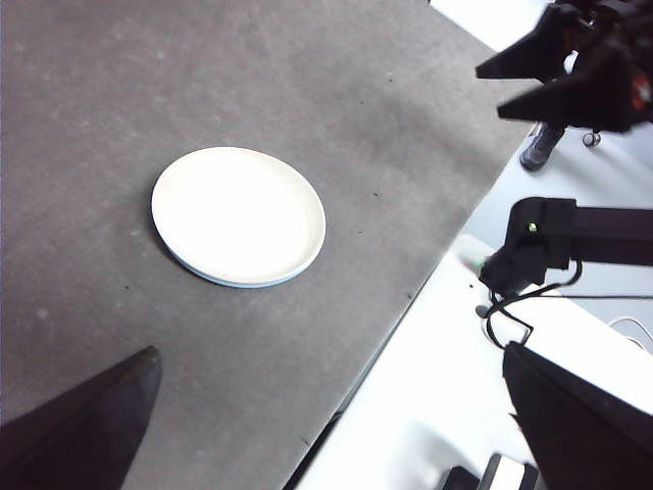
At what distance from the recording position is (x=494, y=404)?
0.54m

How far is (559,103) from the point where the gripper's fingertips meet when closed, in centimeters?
28.6

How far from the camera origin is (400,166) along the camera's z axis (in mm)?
707

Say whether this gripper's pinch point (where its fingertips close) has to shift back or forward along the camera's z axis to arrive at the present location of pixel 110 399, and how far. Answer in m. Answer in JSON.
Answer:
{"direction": "back", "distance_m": 0.025}

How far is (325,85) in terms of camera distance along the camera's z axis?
75.4cm

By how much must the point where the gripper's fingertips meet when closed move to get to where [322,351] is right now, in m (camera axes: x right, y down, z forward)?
(-0.014, 0.090, 0.397)

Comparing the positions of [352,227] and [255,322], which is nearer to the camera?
[255,322]

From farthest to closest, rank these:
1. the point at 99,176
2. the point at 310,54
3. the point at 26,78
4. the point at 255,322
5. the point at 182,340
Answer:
the point at 310,54
the point at 26,78
the point at 99,176
the point at 255,322
the point at 182,340

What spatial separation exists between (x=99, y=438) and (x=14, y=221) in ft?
1.65

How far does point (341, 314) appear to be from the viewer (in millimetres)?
550

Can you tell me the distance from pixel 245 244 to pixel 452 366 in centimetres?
28.6

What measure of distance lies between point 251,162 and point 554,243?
0.38 m

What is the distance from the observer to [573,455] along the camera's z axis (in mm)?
92

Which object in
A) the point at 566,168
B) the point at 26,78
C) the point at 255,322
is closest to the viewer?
the point at 255,322

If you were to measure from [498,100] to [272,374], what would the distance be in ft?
2.18

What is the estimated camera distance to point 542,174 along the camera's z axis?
1921 mm

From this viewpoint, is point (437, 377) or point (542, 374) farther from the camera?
point (437, 377)

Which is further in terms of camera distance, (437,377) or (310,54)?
(310,54)

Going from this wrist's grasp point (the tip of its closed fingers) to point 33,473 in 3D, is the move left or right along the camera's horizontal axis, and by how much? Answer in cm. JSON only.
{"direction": "left", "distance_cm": 5.1}

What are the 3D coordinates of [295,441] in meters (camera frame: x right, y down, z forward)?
(-0.039, 0.196, 0.464)

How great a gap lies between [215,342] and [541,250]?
14.80 inches

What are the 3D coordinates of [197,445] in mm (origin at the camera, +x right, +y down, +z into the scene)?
(-129, 188, 438)

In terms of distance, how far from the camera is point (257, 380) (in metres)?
0.48

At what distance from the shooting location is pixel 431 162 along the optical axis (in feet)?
2.40

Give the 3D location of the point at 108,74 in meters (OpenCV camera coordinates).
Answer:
(-0.309, -0.235, 0.638)

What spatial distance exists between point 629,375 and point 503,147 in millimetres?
400

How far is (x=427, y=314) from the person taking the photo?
1.902ft
